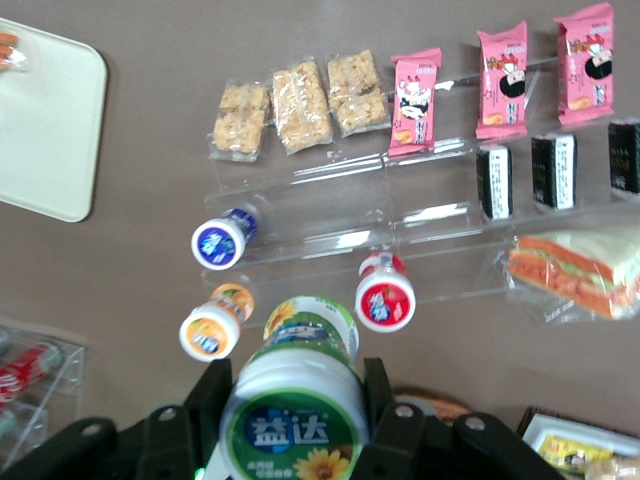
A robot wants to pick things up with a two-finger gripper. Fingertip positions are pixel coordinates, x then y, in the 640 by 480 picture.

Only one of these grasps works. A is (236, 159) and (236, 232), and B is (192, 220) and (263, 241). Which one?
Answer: B

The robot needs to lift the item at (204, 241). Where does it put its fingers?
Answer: [[205, 212], [246, 265]]

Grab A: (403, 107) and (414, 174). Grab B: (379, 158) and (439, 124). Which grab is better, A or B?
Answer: B

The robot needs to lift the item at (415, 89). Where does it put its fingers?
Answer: [[383, 117], [438, 106]]

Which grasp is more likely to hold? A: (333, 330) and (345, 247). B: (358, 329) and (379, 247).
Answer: B

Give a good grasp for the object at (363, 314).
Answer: [[345, 297], [422, 288]]

